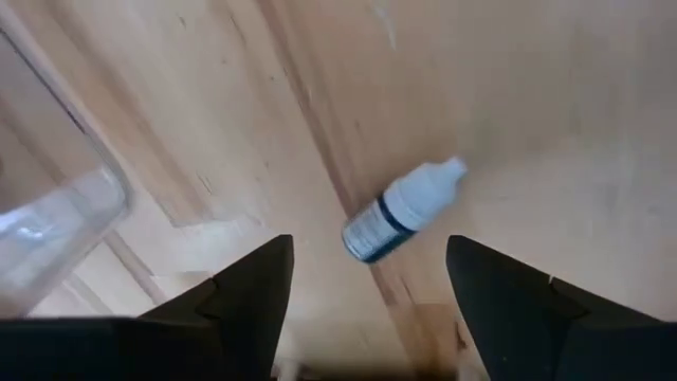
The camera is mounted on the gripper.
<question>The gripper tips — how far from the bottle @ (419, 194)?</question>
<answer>approx. 28 millimetres</answer>
